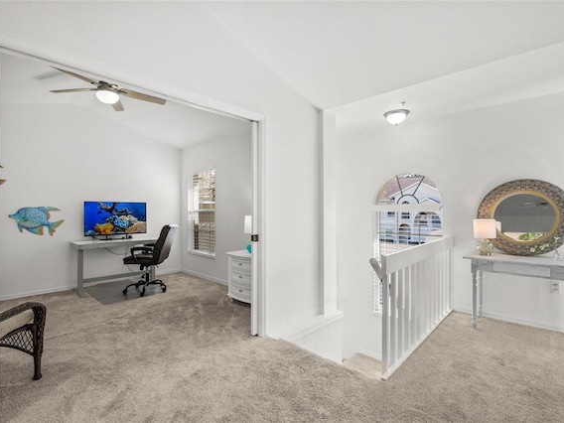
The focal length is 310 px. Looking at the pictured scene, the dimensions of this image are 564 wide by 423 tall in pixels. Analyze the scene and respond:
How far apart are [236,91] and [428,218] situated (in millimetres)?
3037

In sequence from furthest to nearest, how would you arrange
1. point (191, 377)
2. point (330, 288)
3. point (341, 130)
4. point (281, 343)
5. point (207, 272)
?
1. point (207, 272)
2. point (341, 130)
3. point (330, 288)
4. point (281, 343)
5. point (191, 377)

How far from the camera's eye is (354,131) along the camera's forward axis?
15.3 feet

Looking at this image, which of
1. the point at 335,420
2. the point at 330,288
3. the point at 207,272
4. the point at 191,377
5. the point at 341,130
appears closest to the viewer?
the point at 335,420

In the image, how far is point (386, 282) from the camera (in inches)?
89.1

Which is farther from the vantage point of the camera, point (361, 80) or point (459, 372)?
point (361, 80)

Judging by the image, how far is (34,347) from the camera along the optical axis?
2.05m

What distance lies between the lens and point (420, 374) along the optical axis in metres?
2.33

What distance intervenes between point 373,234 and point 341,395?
9.76 ft

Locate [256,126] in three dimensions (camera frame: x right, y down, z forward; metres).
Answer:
(-0.24, -0.79, 2.87)

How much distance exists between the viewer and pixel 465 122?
12.4ft

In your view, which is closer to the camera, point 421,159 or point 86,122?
point 421,159

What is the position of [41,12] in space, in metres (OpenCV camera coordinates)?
(-1.31, -1.08, 1.66)

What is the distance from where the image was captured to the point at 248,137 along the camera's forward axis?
4840mm

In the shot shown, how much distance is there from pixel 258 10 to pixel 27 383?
3.04 meters

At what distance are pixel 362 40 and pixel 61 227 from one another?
4.92 meters

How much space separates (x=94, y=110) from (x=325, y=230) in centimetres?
426

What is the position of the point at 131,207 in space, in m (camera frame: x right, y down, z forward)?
(-2.67, -0.08, 5.41)

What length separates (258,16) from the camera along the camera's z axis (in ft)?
7.60

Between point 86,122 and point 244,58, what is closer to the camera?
point 244,58

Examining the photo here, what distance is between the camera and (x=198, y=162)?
18.8ft

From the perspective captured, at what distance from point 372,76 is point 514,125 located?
1.95 meters

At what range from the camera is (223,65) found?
100 inches
